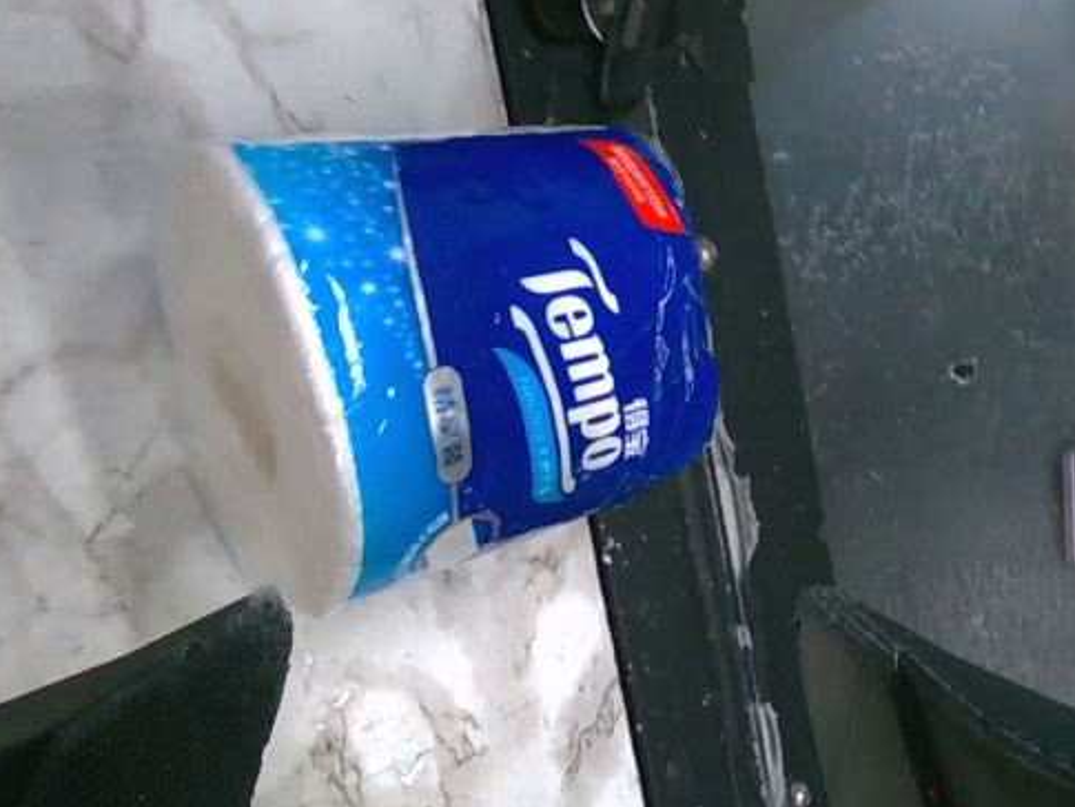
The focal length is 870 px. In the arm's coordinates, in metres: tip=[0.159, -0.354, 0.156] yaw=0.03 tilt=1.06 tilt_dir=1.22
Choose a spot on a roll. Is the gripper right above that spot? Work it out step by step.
Roll: at (442, 340)
Going straight down, the gripper lands at: (408, 597)
Error right in the image ≈ -0.004 m
Error up in the image ≈ 0.053 m
Image right, in the arm's axes = (cos(yaw), sin(yaw)) = (cos(0.03), sin(0.03)) = (1.000, 0.030)
Image up, in the arm's axes = (-sin(yaw), cos(yaw)) = (-0.030, 1.000)
Move = error right × image right + error up × image up = -0.004 × (1.000, 0.030) + 0.053 × (-0.030, 1.000) = (-0.006, 0.053) m
New position = tip + move = (0.159, -0.354) + (-0.006, 0.053) = (0.153, -0.301) m
Distance to move = √((-0.006)² + 0.053²) = 0.053 m
Lined up (within 0.02 m)? 0.053 ≥ 0.02, so no
